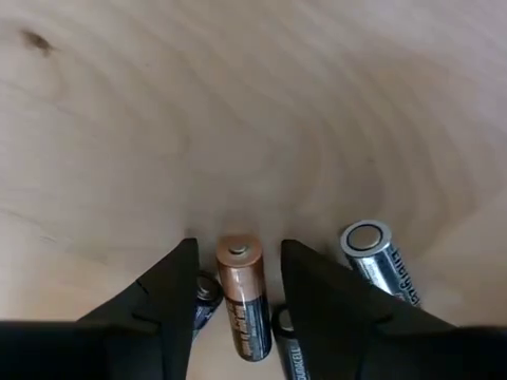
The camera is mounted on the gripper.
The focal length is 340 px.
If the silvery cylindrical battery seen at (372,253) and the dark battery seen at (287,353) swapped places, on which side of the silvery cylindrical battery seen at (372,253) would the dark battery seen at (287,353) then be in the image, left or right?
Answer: right
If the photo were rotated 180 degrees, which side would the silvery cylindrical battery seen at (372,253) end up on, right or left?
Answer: left
